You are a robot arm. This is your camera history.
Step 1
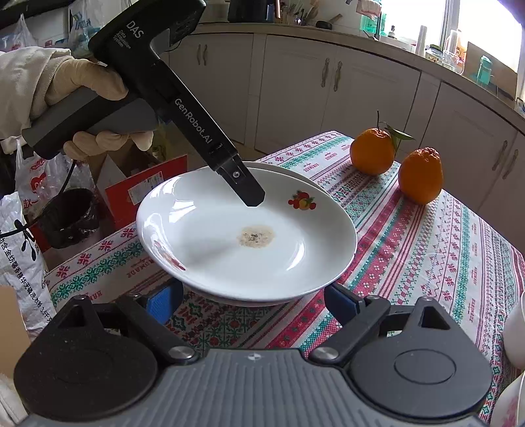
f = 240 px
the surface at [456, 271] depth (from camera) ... 24.2 cm
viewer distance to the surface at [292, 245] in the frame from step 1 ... 18.3 cm
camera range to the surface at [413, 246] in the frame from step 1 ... 27.0 cm
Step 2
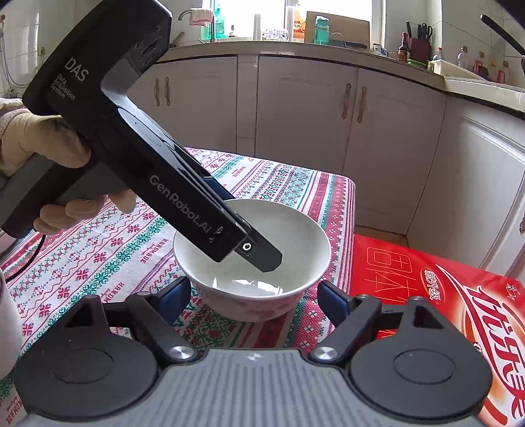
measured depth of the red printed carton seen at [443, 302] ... 19.3 cm
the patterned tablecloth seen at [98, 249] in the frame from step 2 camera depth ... 23.0 cm
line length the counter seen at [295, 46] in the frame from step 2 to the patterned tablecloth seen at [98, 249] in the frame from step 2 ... 88.6 cm
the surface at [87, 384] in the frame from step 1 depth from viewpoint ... 3.8 cm
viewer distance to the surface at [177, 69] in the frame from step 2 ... 88.9 cm
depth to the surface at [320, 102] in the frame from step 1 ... 100.5 cm
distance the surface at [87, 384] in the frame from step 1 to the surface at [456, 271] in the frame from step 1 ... 37.3 cm
